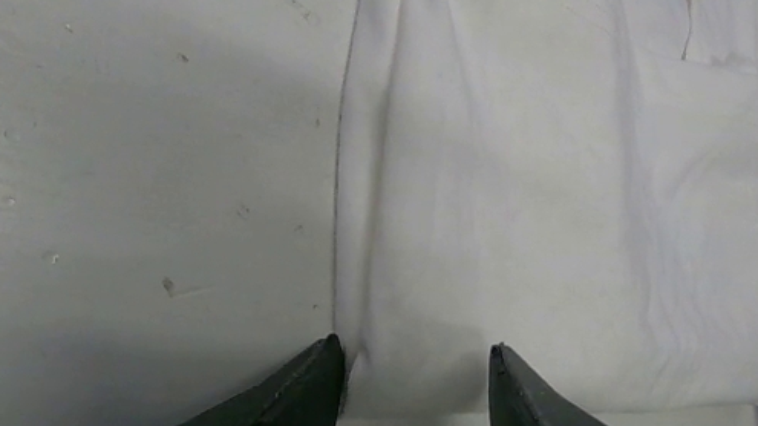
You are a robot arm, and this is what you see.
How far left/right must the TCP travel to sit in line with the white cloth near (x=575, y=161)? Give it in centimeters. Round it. Right: 5cm.
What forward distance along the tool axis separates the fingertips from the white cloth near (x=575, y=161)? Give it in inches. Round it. 3in.
